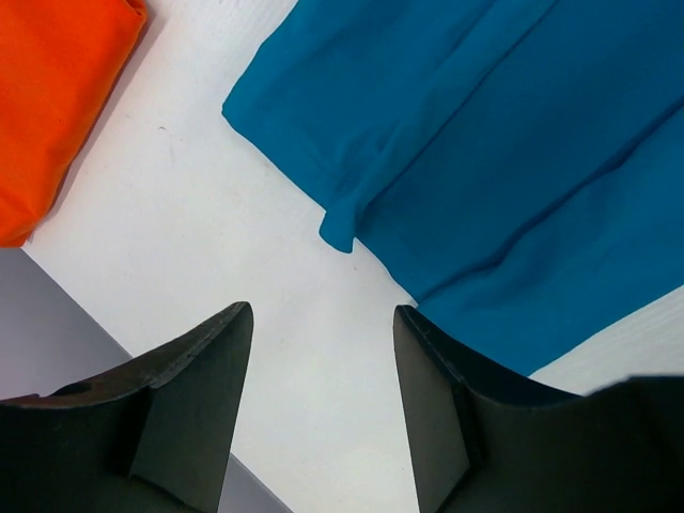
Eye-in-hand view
Input: What's the distance from my viewpoint to the spot at x=382, y=158?
Options: 8.6 in | 3.0 in | 5.1 in | 14.6 in
Output: 8.6 in
Input: Does the camera see the spot at x=137, y=200 at a greater distance than the spot at x=514, y=52?
Options: Yes | No
Output: Yes
Input: What's the depth to the spot at x=291, y=93?
Options: 8.8 in | 14.9 in
Output: 8.8 in
Input: Does the gap between the lens and the spot at x=282, y=198 exceed 23 in?
Options: Yes | No
Output: No
Input: Where along the depth axis is the spot at x=508, y=371, counting from the camera?
Options: 5.6 in | 3.4 in | 9.2 in
Output: 3.4 in
Input: Need depth of the spot at x=316, y=110 from the camera.
Options: 4.2 in | 3.0 in | 8.7 in | 6.1 in
Output: 8.7 in
Input: Estimate, in the real 3D scene, the distance from the spot at x=137, y=200 to the spot at x=514, y=52.
Options: 10.1 in | 20.0 in
Output: 10.1 in
